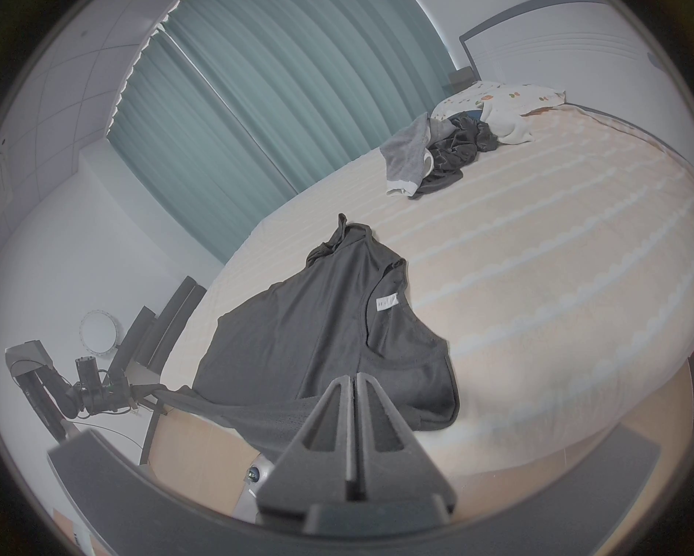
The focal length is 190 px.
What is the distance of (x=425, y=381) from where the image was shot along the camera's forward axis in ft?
0.53

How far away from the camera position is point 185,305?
1.88m

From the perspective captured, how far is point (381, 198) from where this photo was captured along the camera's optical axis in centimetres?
49.8

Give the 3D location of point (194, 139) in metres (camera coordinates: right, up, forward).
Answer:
(-1.473, 1.333, 1.267)

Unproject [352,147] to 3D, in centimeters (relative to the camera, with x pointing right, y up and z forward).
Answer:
(4.6, 107.2, 139.1)

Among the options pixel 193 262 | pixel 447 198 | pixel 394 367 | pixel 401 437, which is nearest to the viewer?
pixel 401 437

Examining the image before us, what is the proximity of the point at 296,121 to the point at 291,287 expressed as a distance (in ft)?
5.07

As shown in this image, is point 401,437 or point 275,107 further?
point 275,107

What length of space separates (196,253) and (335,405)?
289.6 centimetres

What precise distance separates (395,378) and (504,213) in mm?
289

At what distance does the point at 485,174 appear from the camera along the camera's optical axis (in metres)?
0.32

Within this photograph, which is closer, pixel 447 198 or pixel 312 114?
pixel 447 198

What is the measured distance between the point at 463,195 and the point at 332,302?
12.60 inches

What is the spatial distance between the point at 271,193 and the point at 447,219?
183.1 centimetres

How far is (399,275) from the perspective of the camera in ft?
0.91

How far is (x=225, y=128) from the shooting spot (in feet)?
4.09

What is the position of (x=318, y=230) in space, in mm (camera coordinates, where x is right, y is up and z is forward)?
(-90, 150, 591)

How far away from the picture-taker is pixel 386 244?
1.144ft

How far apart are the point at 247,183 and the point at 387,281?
1.94 meters

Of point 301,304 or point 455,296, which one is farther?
point 301,304

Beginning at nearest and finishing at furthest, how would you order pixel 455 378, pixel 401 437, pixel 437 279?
1. pixel 401 437
2. pixel 455 378
3. pixel 437 279

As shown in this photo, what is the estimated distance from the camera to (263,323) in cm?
39.4

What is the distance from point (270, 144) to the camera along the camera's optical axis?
1.38 metres
